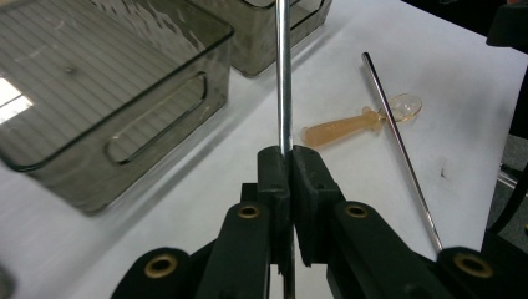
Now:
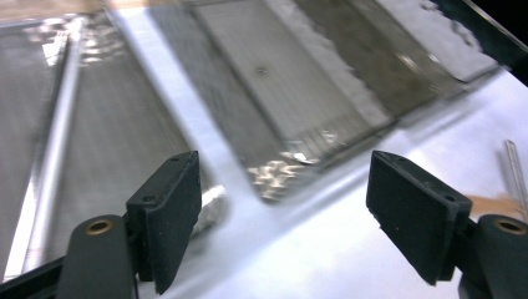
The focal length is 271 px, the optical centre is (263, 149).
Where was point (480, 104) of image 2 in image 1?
[338, 25]
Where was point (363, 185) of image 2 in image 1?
[210, 152]
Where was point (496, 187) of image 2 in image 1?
[360, 103]
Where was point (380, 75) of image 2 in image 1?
[188, 30]
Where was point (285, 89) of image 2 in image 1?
[106, 80]
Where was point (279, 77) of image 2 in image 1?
[97, 71]
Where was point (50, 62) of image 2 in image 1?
out of view
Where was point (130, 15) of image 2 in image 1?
out of view
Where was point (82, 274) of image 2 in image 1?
on the gripper
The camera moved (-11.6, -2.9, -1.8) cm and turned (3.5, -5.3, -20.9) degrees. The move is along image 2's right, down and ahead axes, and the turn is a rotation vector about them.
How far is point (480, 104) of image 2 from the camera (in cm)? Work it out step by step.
In image 1: (338, 25)
Lens distortion: small
Corrected for the turn = (338, 25) rotated by (-3.5, 5.3, 20.9) degrees = (401, 80)
Shift in x = 401 - 480 = -79 px
Pixels from centre = 401 - 263 = 138 px
Depth = (focal length · move right - pixels from centre · move ahead) / shift = (271 · (-11.6) - 138 · (-1.8)) / (-79) = (-3143.6 - (-248.4)) / (-79) = -2895.2 / (-79) = 36.6 cm
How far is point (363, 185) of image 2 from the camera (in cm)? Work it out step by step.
In image 1: (210, 152)
Lens distortion: small
Corrected for the turn = (210, 152) rotated by (-3.5, 5.3, 20.9) degrees = (234, 154)
Shift in x = 234 - 363 = -129 px
Pixels from centre = 234 - 263 = -29 px
Depth = (focal length · move right - pixels from centre · move ahead) / shift = (271 · (-11.6) - (-29) · (-1.8)) / (-129) = (-3143.6 - 52.2) / (-129) = -3195.8 / (-129) = 24.8 cm
